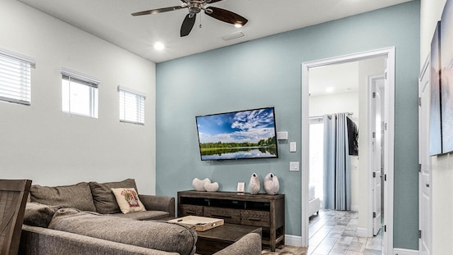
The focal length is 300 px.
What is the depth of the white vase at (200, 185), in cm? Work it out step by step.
Edge pixels: (192, 181), (210, 181)
Actual span ≈ 28.1 cm
Span in pixels = 210 - 192 = 18 px
Depth = focal length * actual span / span in pixels = 300 * 28.1 / 18 = 468.3 cm
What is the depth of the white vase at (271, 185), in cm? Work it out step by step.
Edge pixels: (271, 172), (271, 194)
Actual span ≈ 29.7 cm
Span in pixels = 194 - 172 = 22 px
Depth = focal length * actual span / span in pixels = 300 * 29.7 / 22 = 405.0 cm
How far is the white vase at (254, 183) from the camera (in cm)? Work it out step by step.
Edge pixels: (254, 172), (254, 194)
Actual span ≈ 29.7 cm
Span in pixels = 194 - 172 = 22 px
Depth = focal length * actual span / span in pixels = 300 * 29.7 / 22 = 405.0 cm
